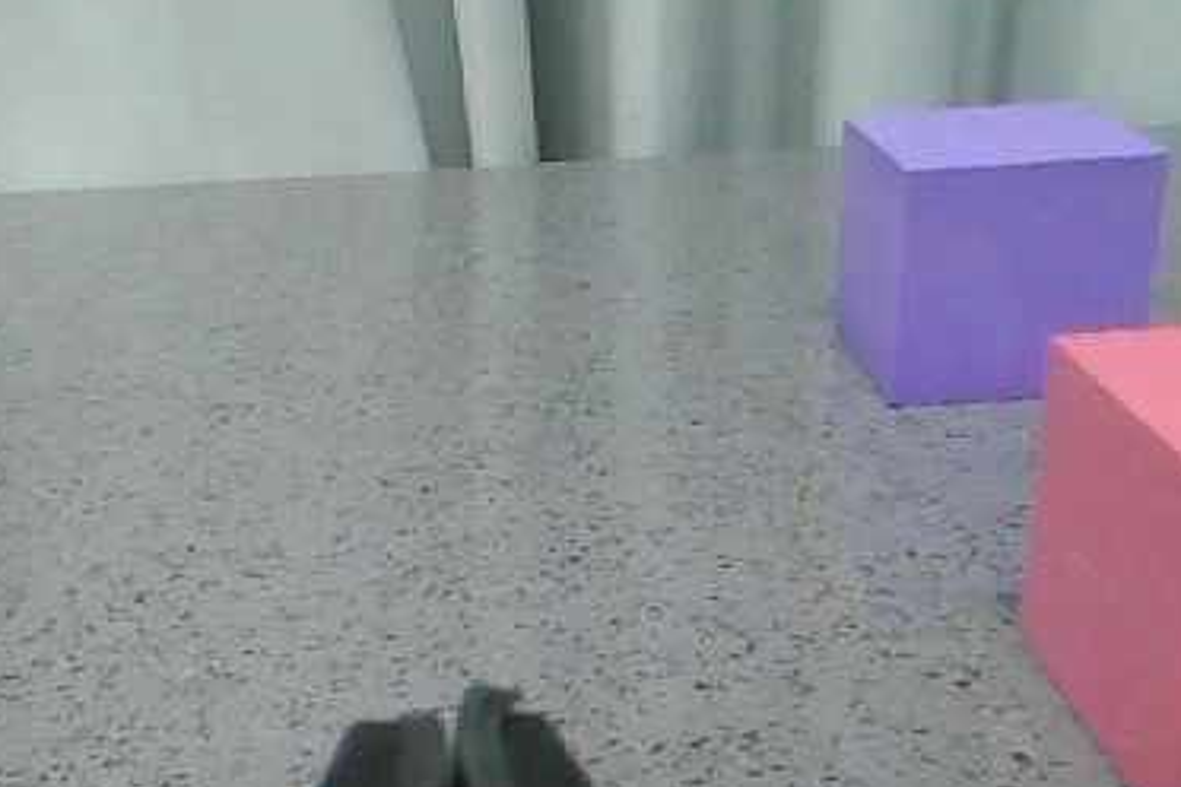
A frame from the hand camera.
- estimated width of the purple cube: 8 cm
